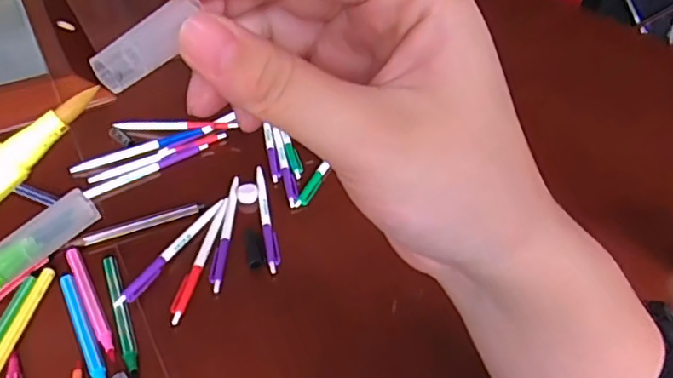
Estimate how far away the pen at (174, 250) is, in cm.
48.5
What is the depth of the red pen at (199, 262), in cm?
48.1
